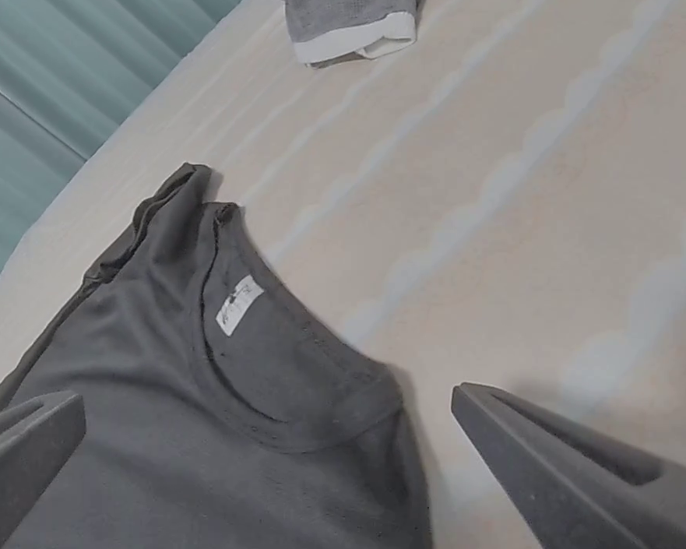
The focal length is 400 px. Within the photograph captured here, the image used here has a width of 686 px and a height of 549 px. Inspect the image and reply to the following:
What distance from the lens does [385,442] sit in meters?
0.131

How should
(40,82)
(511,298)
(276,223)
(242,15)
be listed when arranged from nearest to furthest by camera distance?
(511,298) < (276,223) < (242,15) < (40,82)

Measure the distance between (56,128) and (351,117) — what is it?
5.295ft

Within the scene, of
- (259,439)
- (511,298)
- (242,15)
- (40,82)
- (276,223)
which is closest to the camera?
(511,298)

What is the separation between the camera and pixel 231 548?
0.139 metres

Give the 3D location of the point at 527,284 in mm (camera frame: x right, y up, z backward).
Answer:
(62, -5, -135)

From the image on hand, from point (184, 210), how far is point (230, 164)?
0.209 feet

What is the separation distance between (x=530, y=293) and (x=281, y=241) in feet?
0.456

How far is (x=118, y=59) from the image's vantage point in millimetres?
1218

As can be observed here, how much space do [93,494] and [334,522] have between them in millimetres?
166

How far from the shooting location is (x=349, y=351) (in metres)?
0.165

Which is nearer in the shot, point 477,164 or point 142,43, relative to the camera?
point 477,164

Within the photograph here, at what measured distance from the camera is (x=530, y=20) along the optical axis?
0.631 ft

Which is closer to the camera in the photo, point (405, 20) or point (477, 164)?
point (477, 164)

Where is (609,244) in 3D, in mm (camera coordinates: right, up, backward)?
(86, 6, -123)

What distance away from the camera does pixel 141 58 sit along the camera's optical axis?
1.248 metres

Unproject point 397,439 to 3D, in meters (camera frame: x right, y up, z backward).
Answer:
(0.018, -0.053, -0.130)

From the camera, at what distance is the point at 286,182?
0.259 metres

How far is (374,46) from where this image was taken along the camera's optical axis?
278 millimetres

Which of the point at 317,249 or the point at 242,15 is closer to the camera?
the point at 317,249

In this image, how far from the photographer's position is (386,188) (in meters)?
0.200

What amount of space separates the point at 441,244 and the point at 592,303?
63 mm

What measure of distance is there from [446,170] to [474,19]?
0.126 meters
